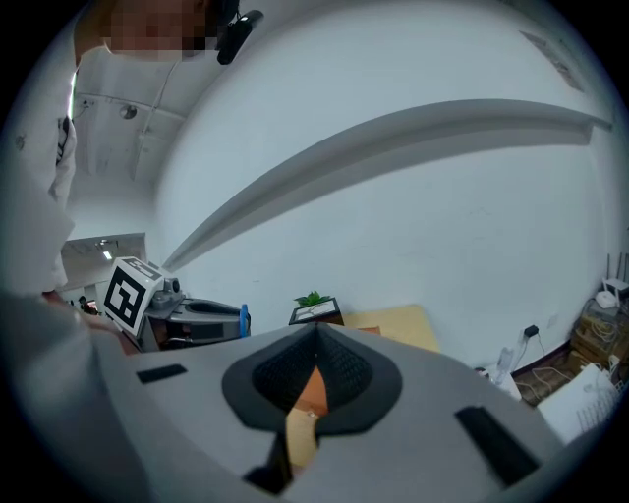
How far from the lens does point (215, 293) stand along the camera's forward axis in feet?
4.239

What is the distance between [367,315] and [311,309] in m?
0.262

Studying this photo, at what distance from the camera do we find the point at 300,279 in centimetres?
81.3

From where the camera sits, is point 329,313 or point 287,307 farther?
point 287,307

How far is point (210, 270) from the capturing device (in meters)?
1.272

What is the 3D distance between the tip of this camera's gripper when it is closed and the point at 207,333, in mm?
140

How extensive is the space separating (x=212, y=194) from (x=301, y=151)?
0.707m

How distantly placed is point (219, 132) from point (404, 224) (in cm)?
129.6

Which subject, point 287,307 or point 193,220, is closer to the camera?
point 287,307

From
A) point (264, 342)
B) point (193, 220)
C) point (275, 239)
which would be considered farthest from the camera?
point (193, 220)

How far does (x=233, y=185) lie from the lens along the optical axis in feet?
2.433

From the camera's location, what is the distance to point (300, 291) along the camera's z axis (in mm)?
823

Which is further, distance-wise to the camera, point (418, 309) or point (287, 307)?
point (287, 307)

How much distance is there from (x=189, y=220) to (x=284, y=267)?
1052 mm

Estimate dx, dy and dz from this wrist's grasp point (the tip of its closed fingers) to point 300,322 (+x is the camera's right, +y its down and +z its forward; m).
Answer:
(-0.054, 0.222, 0.430)

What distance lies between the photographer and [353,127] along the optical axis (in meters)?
0.446

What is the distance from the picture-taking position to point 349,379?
0.214 feet

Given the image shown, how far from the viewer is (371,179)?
589mm

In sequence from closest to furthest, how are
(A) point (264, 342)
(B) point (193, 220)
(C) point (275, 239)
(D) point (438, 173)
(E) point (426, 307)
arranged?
(A) point (264, 342) → (D) point (438, 173) → (E) point (426, 307) → (C) point (275, 239) → (B) point (193, 220)

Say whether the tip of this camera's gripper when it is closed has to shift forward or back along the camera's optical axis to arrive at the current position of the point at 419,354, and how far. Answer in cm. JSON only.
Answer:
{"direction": "back", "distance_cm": 4.9}

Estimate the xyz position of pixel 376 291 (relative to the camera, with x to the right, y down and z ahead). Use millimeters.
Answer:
(281, 184, 642)

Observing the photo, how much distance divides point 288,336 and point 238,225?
3.557 feet

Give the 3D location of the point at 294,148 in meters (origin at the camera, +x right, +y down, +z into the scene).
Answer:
(-0.092, -0.438, 0.554)

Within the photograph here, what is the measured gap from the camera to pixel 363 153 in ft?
1.915

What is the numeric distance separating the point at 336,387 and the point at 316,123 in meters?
0.745

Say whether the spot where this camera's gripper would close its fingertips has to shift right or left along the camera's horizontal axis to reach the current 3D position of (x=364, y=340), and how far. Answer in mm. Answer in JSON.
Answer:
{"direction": "right", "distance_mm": 36}

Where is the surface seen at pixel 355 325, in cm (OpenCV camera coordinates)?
(16.9, 32.0, 58.7)
